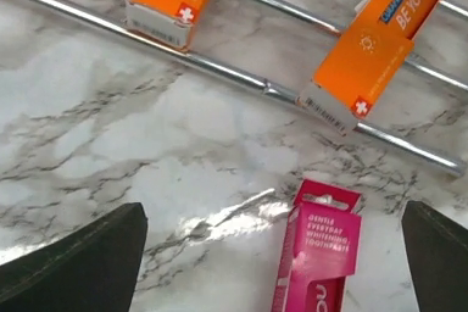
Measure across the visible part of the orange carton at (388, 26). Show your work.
Real size ≈ 3.5 cm
Endpoints: (362, 8), (412, 43)
Apparent size = √((412 − 362)² + (43 − 8)²) = 61 px
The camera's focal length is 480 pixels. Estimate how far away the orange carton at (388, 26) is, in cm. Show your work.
Depth = focal length × real size / apparent size = 480 × 3.5 / 61 = 27.5 cm
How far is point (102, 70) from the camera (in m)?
0.286
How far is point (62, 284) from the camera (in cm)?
9.8
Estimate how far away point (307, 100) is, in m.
0.275
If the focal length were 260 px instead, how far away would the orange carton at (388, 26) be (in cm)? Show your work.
Depth = focal length × real size / apparent size = 260 × 3.5 / 61 = 14.9 cm
